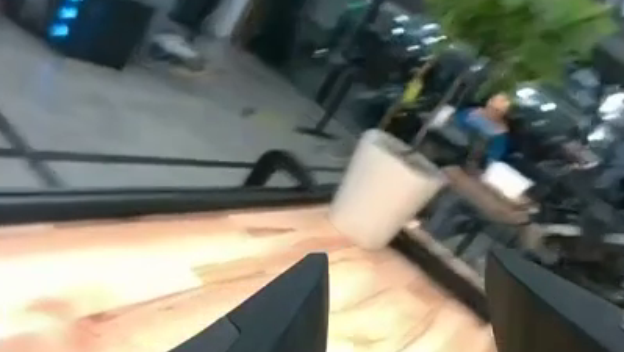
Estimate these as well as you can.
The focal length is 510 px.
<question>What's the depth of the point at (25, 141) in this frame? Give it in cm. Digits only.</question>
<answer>225.5</answer>
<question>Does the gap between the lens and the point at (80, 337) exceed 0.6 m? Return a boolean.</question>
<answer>False</answer>
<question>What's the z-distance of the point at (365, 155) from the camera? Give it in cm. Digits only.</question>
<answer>70.6</answer>
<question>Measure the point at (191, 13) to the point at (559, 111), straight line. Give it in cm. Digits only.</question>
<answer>301.0</answer>
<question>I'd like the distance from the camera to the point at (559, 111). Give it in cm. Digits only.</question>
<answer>332.0</answer>
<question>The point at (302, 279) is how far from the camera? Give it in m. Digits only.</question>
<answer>0.090</answer>
